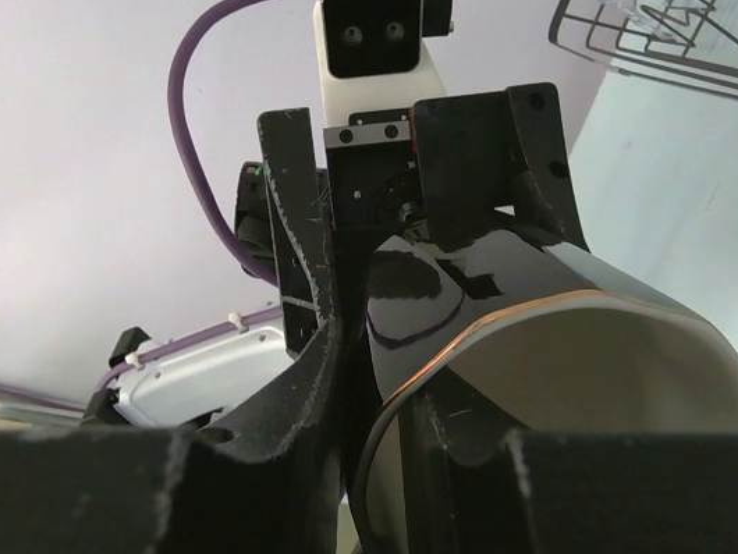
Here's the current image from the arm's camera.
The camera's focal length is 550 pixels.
* **less depth (the point at column 209, row 386 vs the point at column 56, row 67):** The point at column 209, row 386
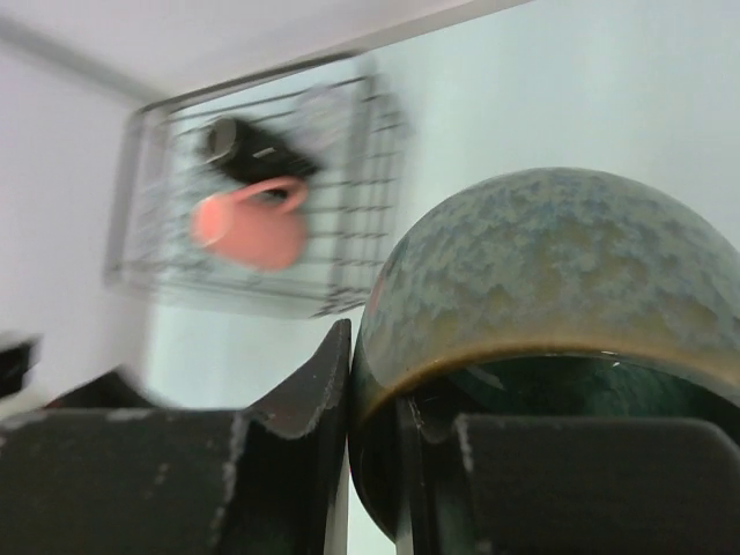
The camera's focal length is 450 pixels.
* **less depth (the point at column 661, row 235 vs the point at column 583, row 139):** The point at column 661, row 235
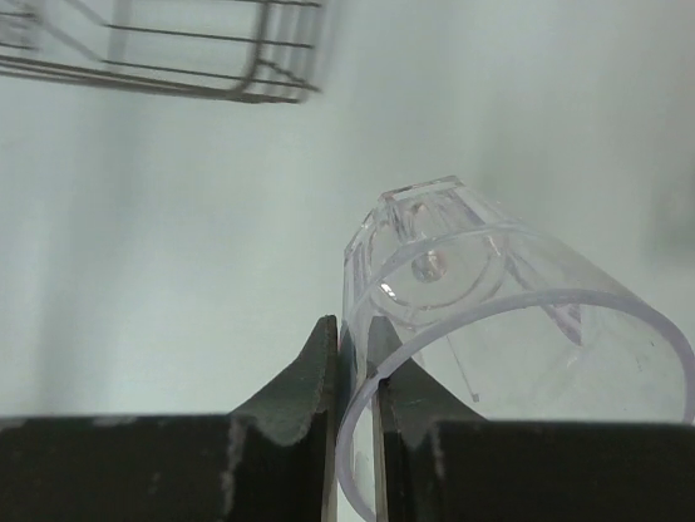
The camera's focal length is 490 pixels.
* **less depth (the point at column 507, row 463 vs the point at column 281, row 30):** The point at column 507, row 463
